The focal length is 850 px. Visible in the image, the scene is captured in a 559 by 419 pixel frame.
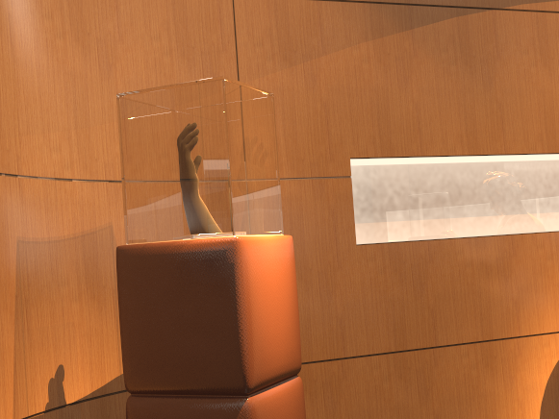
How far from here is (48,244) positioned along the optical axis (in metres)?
3.04

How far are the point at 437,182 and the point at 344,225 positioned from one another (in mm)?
562

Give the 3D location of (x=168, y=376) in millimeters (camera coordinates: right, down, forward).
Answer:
(-348, 525, 2660)

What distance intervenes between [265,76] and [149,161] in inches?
48.9

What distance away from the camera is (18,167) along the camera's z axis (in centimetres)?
292

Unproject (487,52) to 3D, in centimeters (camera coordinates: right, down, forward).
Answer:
(104, -79, 440)

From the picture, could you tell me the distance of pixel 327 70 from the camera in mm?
3993

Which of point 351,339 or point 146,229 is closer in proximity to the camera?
point 146,229

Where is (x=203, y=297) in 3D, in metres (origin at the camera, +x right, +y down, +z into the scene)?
(-0.23, 0.27, 2.61)

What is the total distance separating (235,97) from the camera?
2.72m

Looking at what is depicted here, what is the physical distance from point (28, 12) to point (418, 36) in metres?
1.97

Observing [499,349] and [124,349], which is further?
[499,349]

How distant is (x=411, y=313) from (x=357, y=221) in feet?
1.70

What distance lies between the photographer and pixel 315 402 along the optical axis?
3.84m

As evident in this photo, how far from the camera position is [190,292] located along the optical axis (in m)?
2.63

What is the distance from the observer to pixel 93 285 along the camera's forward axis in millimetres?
3239

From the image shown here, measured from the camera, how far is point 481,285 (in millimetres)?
4276

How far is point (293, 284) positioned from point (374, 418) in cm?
130

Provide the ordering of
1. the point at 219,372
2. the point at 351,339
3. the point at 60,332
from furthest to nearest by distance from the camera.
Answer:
the point at 351,339
the point at 60,332
the point at 219,372

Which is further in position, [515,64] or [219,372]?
[515,64]

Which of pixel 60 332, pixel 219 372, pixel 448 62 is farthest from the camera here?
pixel 448 62

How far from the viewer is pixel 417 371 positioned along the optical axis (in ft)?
13.4

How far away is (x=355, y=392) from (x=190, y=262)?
1.59 metres
